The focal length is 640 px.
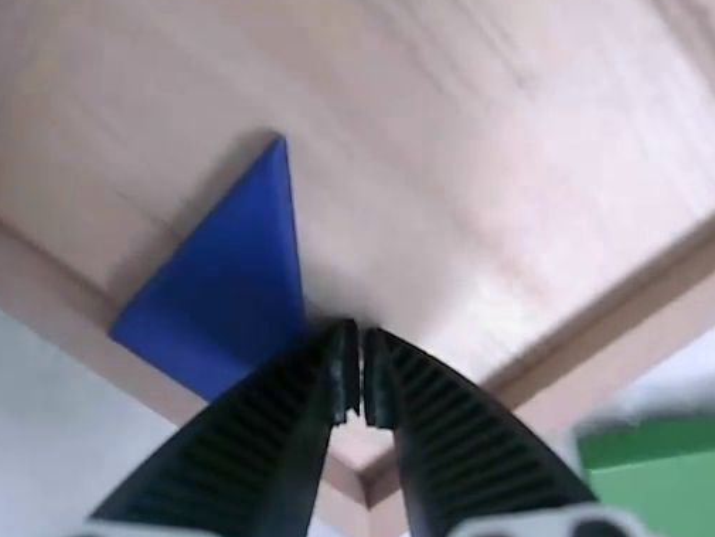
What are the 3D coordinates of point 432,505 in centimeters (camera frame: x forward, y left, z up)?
(8.5, -1.0, -3.1)

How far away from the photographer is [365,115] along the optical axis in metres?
0.107

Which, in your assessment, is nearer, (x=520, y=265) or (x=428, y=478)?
(x=428, y=478)

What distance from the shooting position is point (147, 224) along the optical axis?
0.393ft

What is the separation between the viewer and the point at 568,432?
13.9cm

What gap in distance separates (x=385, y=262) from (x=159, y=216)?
4.3 centimetres

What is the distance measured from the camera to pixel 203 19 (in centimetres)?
10.0

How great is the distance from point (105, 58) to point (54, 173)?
0.079 feet

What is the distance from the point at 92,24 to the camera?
0.337 feet

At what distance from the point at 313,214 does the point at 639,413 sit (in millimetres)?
81

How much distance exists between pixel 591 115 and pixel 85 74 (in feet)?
0.276

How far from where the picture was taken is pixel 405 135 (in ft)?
0.356

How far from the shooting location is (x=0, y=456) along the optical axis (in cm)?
15.0

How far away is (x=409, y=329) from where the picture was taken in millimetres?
127

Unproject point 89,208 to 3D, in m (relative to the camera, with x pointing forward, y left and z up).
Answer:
(0.119, 0.049, 0.011)

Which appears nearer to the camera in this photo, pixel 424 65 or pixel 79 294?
pixel 424 65

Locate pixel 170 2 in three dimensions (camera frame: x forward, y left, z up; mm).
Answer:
(100, 29, 42)

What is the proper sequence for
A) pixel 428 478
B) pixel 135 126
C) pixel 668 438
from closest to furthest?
pixel 428 478 → pixel 135 126 → pixel 668 438

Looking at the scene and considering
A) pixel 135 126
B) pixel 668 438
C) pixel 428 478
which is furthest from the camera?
pixel 668 438

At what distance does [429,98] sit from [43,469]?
121 mm

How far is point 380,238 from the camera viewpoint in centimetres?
11.8
